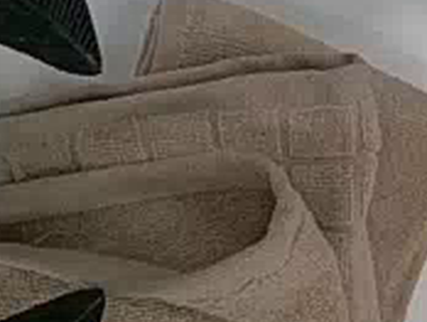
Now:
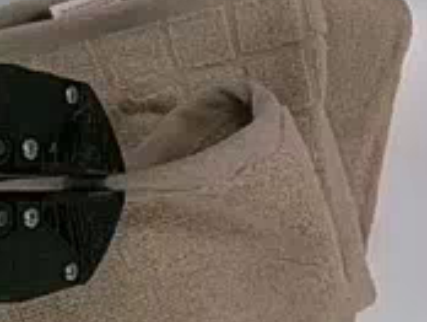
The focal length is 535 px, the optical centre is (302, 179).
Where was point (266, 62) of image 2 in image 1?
[312, 170]
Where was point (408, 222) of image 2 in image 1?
out of view
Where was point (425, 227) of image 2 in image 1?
out of view
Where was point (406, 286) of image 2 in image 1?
out of view
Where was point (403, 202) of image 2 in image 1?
out of view
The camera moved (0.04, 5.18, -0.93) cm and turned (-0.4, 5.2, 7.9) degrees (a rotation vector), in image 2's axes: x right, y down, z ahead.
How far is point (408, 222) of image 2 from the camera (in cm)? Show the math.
Same point in image 1: out of view, so can't triangulate
Estimated depth ≈ 36.8 cm
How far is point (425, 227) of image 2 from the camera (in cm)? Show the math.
Same point in image 1: out of view, so can't triangulate
Estimated depth ≈ 37.8 cm
